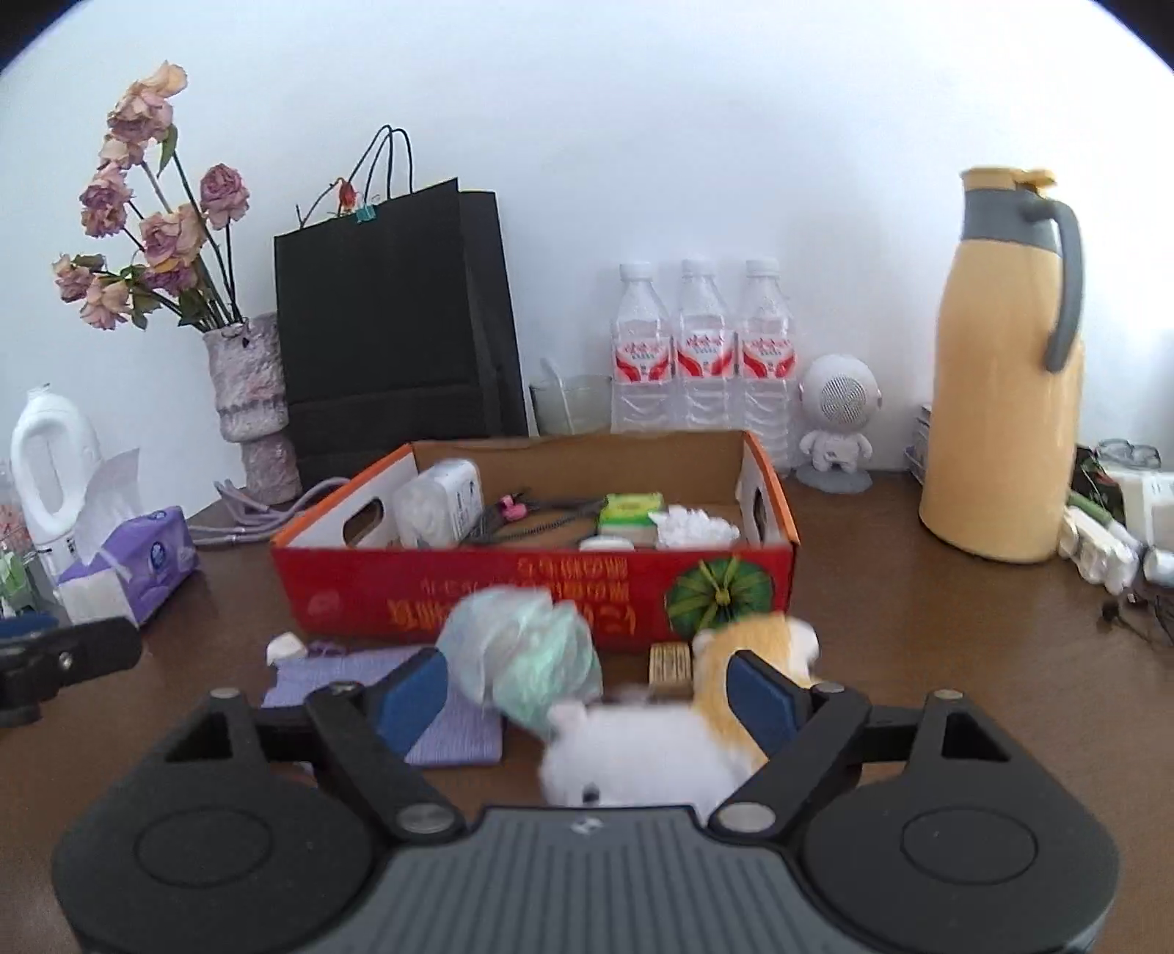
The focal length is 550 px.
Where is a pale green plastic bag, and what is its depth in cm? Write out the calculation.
Location: (521, 652)
Opposite edges: (449, 615), (602, 694)
Size in pixels = √((602 − 449)² + (694 − 615)²) = 172 px
Physical size ≈ 8.3 cm
Distance from the camera = focal length × physical size ÷ size in pixels = 550 × 8.3 ÷ 172 = 26.5 cm
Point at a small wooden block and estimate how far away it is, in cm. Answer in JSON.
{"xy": [670, 664], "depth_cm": 28.5}
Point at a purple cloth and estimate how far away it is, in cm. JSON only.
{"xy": [456, 726], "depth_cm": 26.0}
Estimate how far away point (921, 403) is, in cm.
52.4
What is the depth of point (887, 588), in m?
0.34
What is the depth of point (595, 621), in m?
0.30
